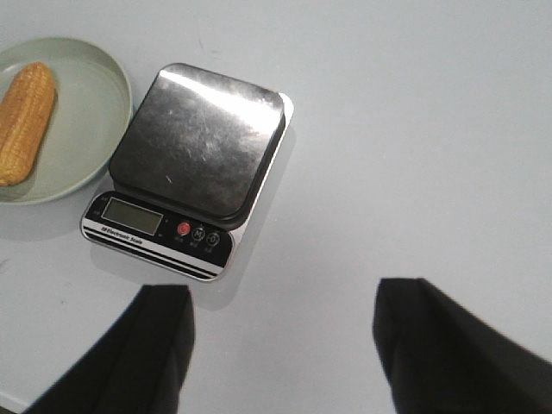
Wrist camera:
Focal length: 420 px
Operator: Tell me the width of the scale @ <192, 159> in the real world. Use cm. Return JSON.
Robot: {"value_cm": 14.1}
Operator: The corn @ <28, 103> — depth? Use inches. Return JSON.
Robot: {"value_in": 16.4}
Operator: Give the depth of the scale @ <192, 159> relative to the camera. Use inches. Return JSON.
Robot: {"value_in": 15.5}
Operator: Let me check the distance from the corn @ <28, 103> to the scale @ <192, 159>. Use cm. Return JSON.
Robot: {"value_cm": 17.5}
